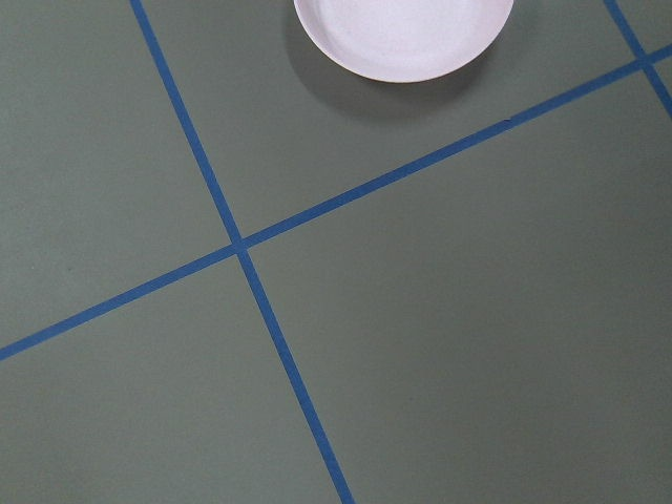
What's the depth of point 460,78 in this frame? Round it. It's about 0.45 meters away.
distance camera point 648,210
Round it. Maybe 0.43 meters.
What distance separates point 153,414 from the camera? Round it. I'd estimate 0.43 meters.
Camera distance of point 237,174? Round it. It's about 0.45 meters away.
